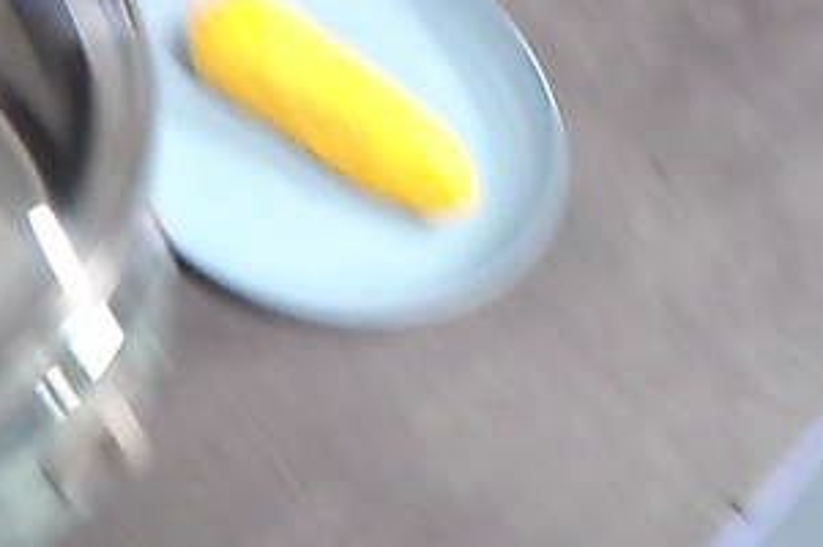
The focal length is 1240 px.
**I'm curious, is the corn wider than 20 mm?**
yes

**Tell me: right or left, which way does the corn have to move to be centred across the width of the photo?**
right

